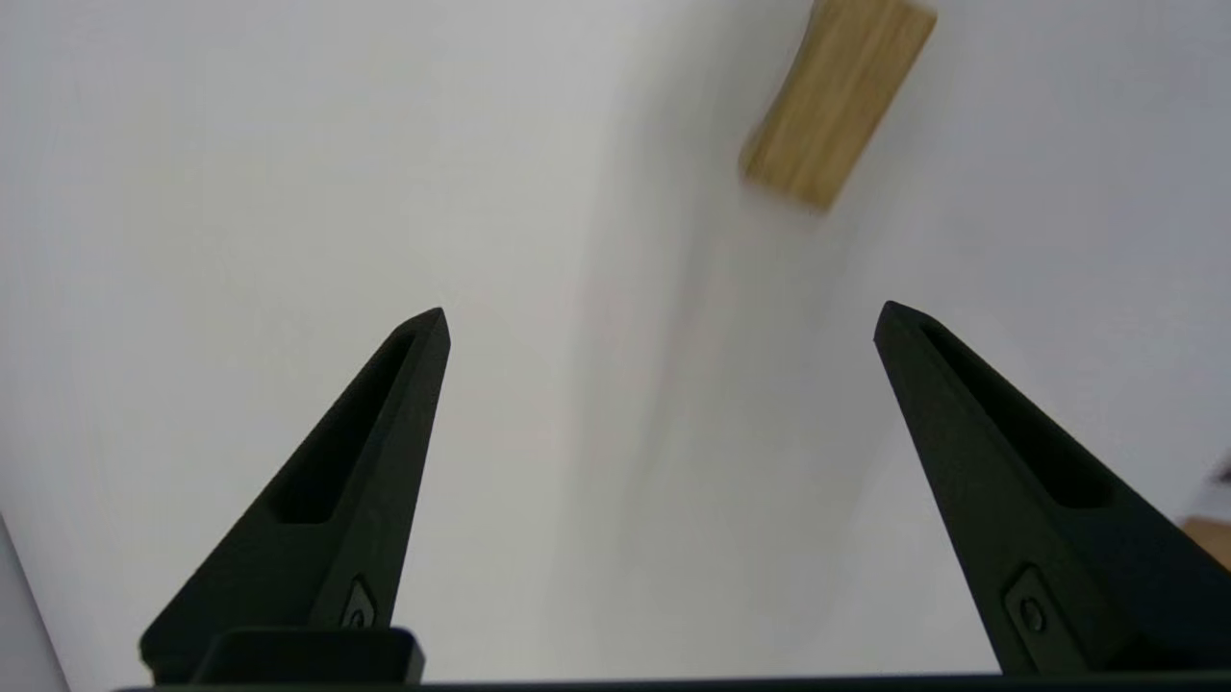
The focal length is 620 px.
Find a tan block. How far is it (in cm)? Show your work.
Pixel: (837, 100)
Edges: (790, 70), (883, 116)
Apparent span = sqrt((883 - 790)**2 + (116 - 70)**2) = 104 px
Actual span ~ 2.9 cm
Depth = focal length * actual span / apparent span = 620 * 2.9 / 104 = 17.3 cm
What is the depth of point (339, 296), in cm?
26.0
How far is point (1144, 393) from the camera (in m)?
0.23
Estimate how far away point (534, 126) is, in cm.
21.8
